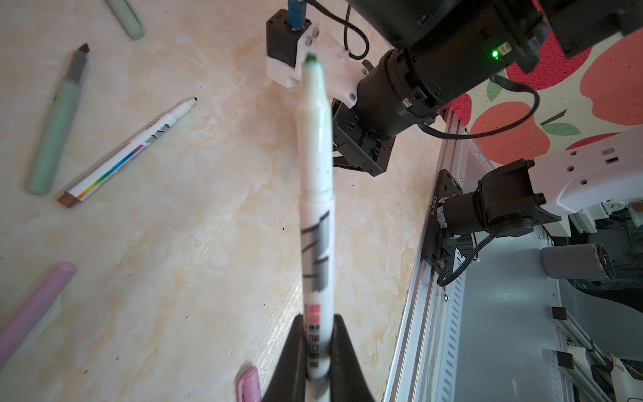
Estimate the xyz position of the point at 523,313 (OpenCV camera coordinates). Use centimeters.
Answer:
(45.2, 24.0, 49.2)

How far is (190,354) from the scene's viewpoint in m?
0.176

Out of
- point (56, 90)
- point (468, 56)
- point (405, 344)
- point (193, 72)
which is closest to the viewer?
point (468, 56)

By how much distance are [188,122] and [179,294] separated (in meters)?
0.147

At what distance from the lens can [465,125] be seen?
595mm

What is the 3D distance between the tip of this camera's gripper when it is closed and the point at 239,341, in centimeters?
13.9

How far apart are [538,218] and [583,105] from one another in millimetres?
363

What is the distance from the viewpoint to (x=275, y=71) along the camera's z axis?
20.5cm

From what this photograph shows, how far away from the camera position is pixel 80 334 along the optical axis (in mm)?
149

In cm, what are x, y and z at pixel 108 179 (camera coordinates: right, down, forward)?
(-16.1, -1.2, 17.4)

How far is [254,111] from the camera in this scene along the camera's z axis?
26.3cm

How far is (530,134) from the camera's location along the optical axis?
54.1cm

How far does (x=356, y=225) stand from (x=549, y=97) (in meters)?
0.532

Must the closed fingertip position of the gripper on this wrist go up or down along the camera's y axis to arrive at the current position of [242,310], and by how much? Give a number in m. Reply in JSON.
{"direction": "down", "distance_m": 0.045}

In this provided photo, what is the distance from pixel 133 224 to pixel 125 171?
42 mm

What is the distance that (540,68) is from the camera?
0.453m

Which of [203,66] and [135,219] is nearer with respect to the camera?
[135,219]

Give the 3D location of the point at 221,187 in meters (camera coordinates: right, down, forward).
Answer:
(-0.093, -0.008, 0.221)

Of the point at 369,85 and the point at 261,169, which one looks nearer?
the point at 369,85

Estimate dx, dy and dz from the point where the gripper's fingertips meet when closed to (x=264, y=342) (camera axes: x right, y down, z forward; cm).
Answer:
(-4.7, 7.4, 11.2)

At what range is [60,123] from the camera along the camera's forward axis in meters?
0.164

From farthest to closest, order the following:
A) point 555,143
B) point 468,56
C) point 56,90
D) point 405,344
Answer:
point 555,143, point 405,344, point 56,90, point 468,56

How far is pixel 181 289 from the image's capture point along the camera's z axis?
184mm

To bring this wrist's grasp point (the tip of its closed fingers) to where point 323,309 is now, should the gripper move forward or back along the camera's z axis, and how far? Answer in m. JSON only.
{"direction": "back", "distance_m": 0.021}

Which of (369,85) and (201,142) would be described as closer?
(369,85)

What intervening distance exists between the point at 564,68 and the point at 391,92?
1.718 feet

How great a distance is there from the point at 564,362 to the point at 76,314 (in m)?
0.865
